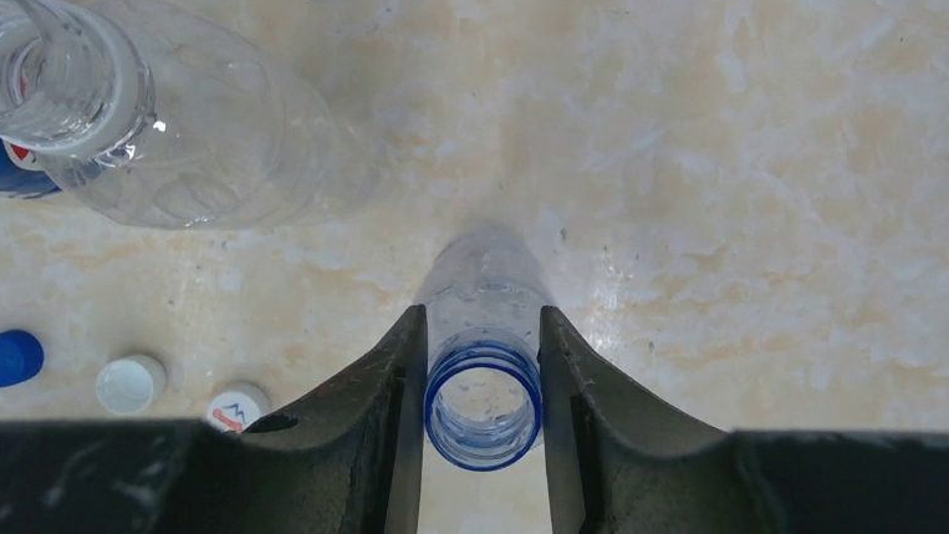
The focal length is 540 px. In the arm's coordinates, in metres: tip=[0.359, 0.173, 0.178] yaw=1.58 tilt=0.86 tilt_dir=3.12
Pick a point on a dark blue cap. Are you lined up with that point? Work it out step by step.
Dark blue cap: pixel (8, 352)
Going straight down, the gripper lands at: (484, 272)
Gap right in the picture ≈ -0.261 m
Gap up in the picture ≈ -0.044 m
Picture right, in the arm's axes = (cos(yaw), sin(yaw)) = (cos(1.58), sin(1.58)) = (-0.009, 1.000)
Picture up, in the arm's axes = (-sin(yaw), cos(yaw)) = (-1.000, -0.009)
Move = gap right * picture right + gap up * picture up = -0.261 * (-0.009, 1.000) + (-0.044) * (-1.000, -0.009) = (0.046, -0.261) m
Goal = tip + move = (0.359, 0.173) + (0.046, -0.261) = (0.405, -0.088) m
Length of the move = sqrt(0.046^2 + (-0.261)^2) = 0.265 m
Lined up (within 0.02 m)? 0.265 >= 0.02, so no
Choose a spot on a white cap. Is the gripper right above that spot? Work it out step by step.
White cap: pixel (129, 385)
Going straight down, the gripper lands at: (484, 272)
Gap right in the picture ≈ -0.196 m
Gap up in the picture ≈ -0.061 m
Picture right, in the arm's axes = (cos(yaw), sin(yaw)) = (cos(1.58), sin(1.58)) = (-0.009, 1.000)
Picture up, in the arm's axes = (-sin(yaw), cos(yaw)) = (-1.000, -0.009)
Move = gap right * picture right + gap up * picture up = -0.196 * (-0.009, 1.000) + (-0.061) * (-1.000, -0.009) = (0.063, -0.195) m
Goal = tip + move = (0.359, 0.173) + (0.063, -0.195) = (0.422, -0.022) m
Length of the move = sqrt(0.063^2 + (-0.195)^2) = 0.205 m
Lined up (within 0.02 m)? 0.205 >= 0.02, so no
